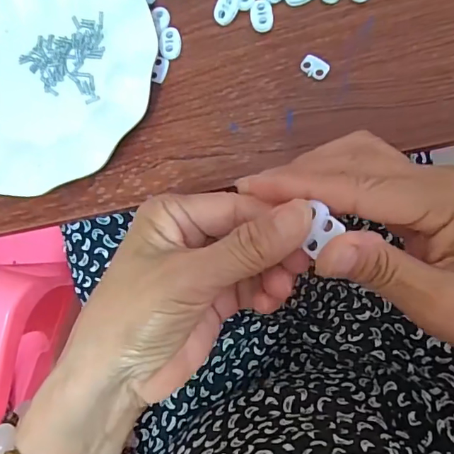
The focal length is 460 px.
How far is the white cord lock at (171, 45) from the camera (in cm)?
33.6
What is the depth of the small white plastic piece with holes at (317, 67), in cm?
31.8
